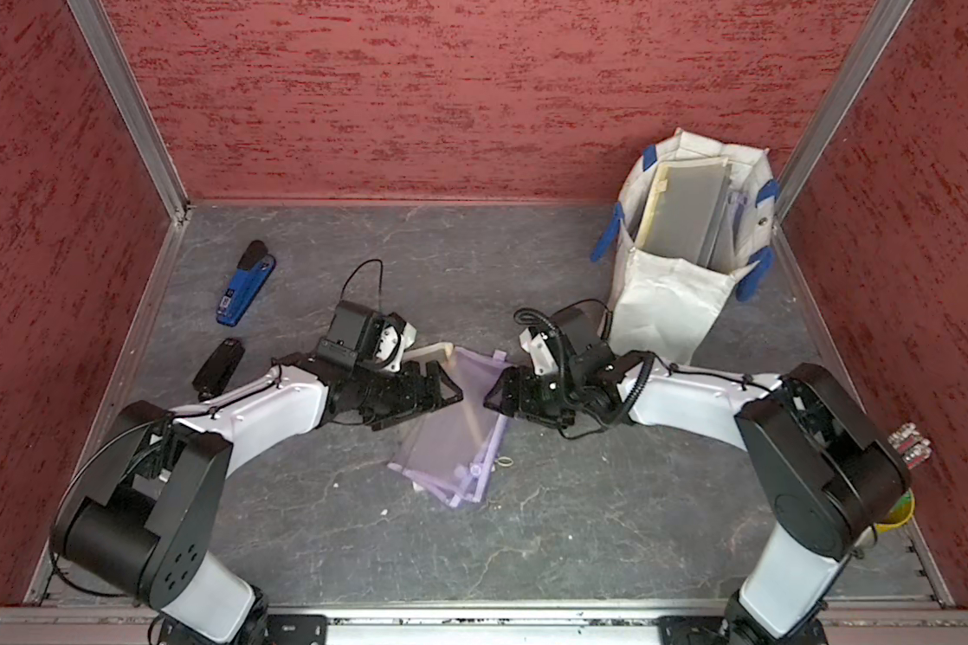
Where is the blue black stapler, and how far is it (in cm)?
(256, 264), 110.5 cm
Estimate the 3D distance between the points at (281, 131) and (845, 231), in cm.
99.4
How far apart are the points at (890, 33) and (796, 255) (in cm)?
42.5
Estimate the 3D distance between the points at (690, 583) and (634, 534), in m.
0.09
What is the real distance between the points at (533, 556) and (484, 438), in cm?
16.9
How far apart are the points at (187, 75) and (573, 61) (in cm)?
64.0
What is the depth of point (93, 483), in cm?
46.7
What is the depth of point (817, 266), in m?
1.15
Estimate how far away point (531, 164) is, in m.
1.18
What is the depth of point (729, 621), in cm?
69.3
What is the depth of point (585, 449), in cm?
92.2
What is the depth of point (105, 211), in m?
1.01
